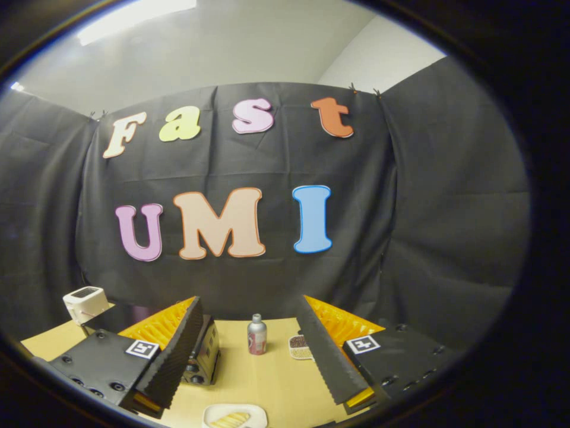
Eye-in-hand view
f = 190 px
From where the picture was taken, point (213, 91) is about 0.776m away.
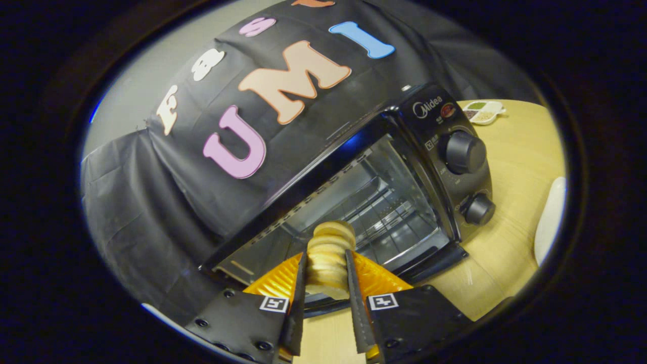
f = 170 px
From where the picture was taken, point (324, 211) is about 0.356m away.
